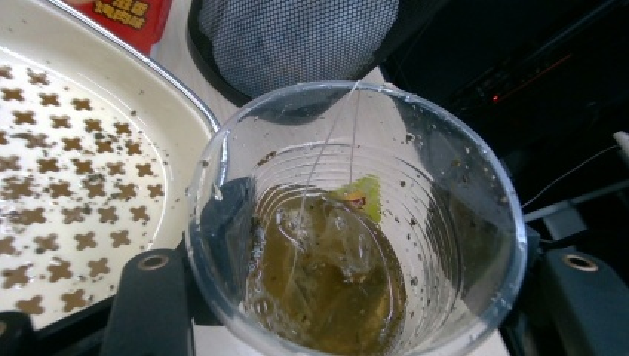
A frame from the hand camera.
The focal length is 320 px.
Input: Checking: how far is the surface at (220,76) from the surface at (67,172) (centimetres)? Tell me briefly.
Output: The surface at (220,76) and the surface at (67,172) are 21.3 centimetres apart.
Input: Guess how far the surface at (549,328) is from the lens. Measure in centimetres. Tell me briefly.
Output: From the lens, the surface at (549,328) is about 6.2 centimetres away.
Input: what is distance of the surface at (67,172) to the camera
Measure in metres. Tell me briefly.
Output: The distance between the lens and the surface at (67,172) is 0.132 metres.
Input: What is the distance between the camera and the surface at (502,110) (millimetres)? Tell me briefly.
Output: Along the camera's viewing axis, the surface at (502,110) is 1985 millimetres out.
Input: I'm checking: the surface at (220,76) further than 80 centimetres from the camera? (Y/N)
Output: N
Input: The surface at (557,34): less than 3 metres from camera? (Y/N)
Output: Y
